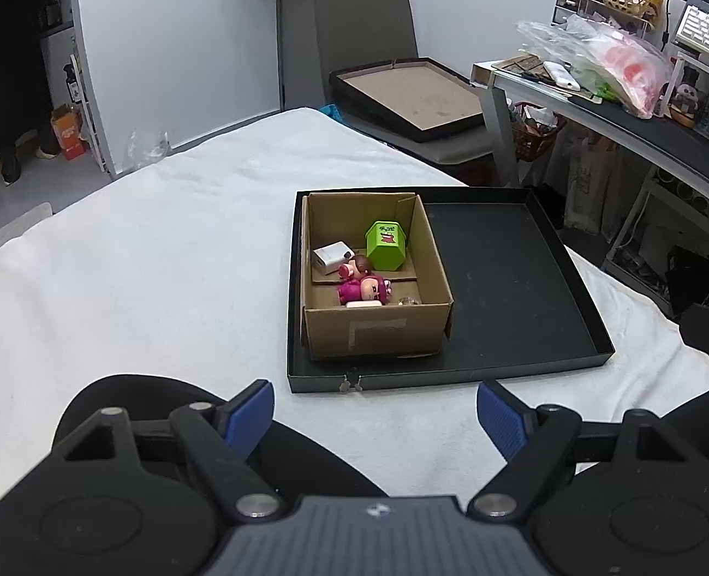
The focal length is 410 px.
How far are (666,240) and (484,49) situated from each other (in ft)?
2.49

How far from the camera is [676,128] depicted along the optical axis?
533 millimetres

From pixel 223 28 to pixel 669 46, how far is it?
5.577ft

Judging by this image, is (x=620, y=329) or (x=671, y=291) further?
(x=671, y=291)

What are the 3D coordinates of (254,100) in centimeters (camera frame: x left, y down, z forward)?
(50.6, -93.3, 183.2)

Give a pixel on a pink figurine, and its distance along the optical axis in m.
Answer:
[365, 287], 0.499 m

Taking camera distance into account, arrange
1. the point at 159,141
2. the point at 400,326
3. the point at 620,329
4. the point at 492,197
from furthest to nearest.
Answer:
1. the point at 159,141
2. the point at 492,197
3. the point at 620,329
4. the point at 400,326

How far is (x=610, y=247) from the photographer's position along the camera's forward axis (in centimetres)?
86.8

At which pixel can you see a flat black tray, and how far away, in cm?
[496,275], 56.5 cm

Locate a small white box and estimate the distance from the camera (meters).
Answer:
(331,257), 0.538 meters

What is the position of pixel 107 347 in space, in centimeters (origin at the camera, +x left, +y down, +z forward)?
(33.4, 7.8, 47.1)

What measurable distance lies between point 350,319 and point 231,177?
19.21 inches

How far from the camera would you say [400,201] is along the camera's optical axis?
53.5 cm

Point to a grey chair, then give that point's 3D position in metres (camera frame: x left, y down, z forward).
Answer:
[370, 30], at (-0.039, -0.775, 1.046)

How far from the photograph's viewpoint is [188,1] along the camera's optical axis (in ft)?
4.26

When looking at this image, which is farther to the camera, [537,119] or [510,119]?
[537,119]

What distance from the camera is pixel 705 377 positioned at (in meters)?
0.43

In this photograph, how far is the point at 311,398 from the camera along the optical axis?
1.424ft

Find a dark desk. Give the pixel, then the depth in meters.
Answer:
(671, 144), 0.459 meters

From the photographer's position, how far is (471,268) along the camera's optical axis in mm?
577

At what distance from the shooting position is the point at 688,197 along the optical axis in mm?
652

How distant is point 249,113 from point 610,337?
74.46 inches

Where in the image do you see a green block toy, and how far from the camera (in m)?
(385, 246), 0.523 m
